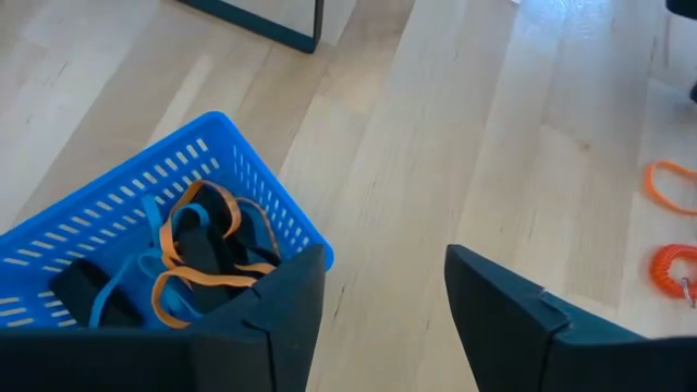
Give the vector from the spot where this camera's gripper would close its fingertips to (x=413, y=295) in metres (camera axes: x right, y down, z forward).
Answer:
(0.034, 0.049, 0.141)

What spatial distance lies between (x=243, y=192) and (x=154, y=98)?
0.098 meters

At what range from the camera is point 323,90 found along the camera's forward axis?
28.0cm

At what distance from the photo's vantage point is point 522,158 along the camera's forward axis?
0.958 feet

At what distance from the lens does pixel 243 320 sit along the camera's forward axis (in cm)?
6.1

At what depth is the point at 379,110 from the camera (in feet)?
0.930

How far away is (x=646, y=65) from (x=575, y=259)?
218 mm

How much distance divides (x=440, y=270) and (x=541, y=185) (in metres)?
0.115

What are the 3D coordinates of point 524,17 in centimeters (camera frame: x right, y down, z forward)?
(16.4, -17.2, 33.1)

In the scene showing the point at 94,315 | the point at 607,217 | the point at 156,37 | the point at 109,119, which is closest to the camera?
the point at 94,315

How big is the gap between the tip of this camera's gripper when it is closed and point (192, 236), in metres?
0.137

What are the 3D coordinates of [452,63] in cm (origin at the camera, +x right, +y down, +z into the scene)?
(8.8, -11.8, 30.5)

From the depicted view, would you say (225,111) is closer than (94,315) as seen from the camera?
No

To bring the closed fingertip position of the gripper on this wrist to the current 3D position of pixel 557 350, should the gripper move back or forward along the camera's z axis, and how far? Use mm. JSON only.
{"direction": "back", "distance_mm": 54}

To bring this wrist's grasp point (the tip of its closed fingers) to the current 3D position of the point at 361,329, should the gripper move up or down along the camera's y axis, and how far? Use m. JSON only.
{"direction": "down", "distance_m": 0.069}

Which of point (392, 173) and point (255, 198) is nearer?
point (255, 198)

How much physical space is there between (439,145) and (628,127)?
186mm

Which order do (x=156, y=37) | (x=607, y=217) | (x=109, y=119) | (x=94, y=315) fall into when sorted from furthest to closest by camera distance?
(x=607, y=217)
(x=156, y=37)
(x=109, y=119)
(x=94, y=315)

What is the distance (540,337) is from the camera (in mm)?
60

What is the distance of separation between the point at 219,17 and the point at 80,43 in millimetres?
103

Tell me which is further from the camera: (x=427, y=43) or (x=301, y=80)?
(x=427, y=43)

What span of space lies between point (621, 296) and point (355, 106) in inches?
10.17

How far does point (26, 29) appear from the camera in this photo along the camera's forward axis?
25.6 cm

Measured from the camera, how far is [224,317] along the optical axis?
2.47 inches

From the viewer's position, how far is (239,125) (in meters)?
0.262

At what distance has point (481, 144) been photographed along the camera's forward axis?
0.290 m

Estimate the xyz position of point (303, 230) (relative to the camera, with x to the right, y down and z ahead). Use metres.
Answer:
(-0.027, 0.018, 0.201)
